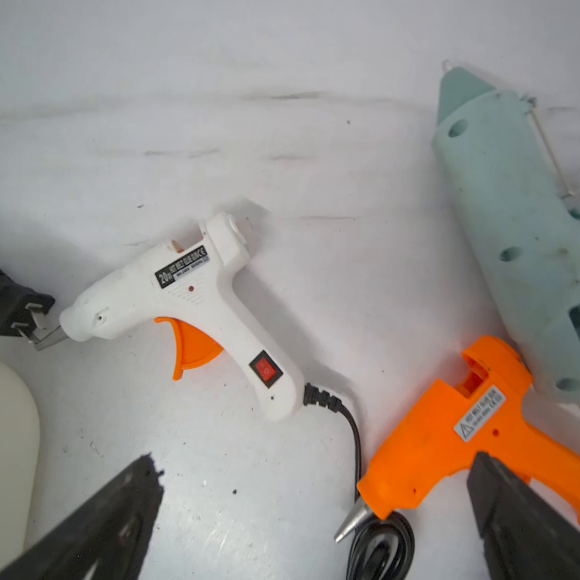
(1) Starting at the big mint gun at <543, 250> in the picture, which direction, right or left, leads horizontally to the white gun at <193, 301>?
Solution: Left
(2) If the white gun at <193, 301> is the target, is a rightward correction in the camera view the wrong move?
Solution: Yes
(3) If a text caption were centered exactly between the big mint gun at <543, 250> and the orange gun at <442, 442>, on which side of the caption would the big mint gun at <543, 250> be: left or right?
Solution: Right
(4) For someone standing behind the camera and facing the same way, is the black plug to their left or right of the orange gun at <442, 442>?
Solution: Left
